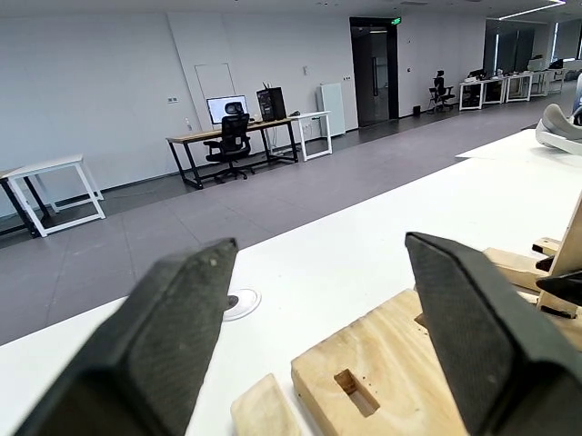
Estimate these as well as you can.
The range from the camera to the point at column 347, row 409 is 184 millimetres.
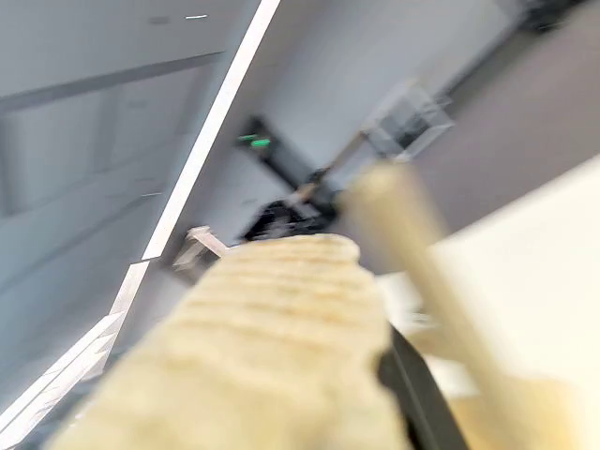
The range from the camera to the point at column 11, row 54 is 1325 millimetres.
